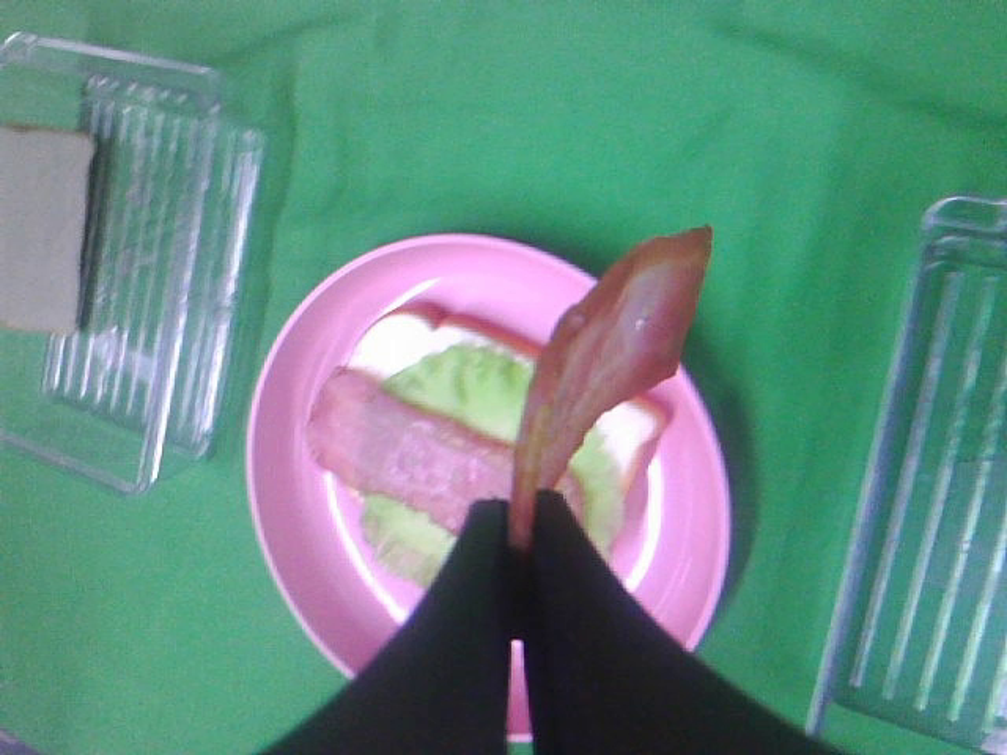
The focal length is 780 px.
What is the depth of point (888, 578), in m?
0.30
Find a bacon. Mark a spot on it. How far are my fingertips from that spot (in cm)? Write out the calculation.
Where the fingertips would meet: pixel (504, 552), depth ~ 12.0 cm
Bacon: pixel (397, 449), depth ~ 32.7 cm
Ahead = object depth - fingertip depth = 32.7 - 12.0 = 20.7 cm
Right of the fingertips ~ -4.4 cm
Down from the fingertips ~ 1.1 cm
Distance = sqrt(ahead**2 + right**2 + down**2) = sqrt(20.7**2 + (-4.4)**2 + 1.1**2) = 21.2 cm
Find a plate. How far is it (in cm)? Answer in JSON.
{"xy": [669, 554], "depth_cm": 31.6}
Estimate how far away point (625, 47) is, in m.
0.32
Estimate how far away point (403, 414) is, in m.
0.33
